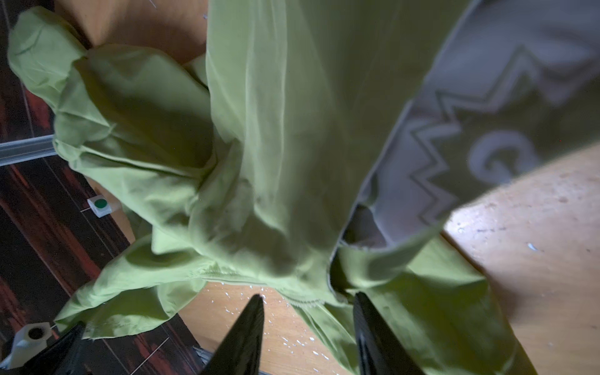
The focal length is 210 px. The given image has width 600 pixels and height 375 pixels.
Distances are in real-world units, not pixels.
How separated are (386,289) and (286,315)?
203mm

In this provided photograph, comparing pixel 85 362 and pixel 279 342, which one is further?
pixel 85 362

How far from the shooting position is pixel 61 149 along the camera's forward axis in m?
0.162

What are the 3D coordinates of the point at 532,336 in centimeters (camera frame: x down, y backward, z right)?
(10.0, -14.7, 16.0)

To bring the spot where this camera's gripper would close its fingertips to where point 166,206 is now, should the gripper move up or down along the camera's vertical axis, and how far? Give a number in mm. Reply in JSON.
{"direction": "up", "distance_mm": 35}

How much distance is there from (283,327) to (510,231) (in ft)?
1.043

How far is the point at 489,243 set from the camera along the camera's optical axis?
13.8 centimetres

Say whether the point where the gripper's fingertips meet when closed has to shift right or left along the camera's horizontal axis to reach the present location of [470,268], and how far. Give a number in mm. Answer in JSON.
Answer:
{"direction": "right", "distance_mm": 115}

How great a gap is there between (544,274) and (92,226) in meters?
0.950

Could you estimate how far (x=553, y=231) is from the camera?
11.9 centimetres

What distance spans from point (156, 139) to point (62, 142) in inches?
2.54

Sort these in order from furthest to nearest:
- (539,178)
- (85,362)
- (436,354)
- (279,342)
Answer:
1. (85,362)
2. (279,342)
3. (436,354)
4. (539,178)

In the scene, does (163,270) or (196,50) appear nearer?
(196,50)

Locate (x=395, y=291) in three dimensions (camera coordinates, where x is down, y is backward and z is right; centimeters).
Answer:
(7.8, -16.4, 7.0)

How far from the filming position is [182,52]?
0.211 meters

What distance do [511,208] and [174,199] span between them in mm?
227

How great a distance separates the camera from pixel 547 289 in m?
0.131

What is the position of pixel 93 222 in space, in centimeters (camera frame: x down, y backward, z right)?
(10.7, -64.1, -65.3)

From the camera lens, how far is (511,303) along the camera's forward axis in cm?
14.6

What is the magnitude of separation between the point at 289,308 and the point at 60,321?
0.371 meters

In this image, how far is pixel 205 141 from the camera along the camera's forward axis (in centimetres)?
17.9

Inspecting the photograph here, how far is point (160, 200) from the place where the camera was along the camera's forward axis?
0.533 feet

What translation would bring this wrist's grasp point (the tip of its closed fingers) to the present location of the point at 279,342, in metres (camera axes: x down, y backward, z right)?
(0.205, -0.268, -0.045)

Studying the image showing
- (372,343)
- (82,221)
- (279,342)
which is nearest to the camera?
(372,343)

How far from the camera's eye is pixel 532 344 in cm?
14.9

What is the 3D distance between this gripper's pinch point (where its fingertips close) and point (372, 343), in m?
0.039

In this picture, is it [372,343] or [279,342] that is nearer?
[372,343]
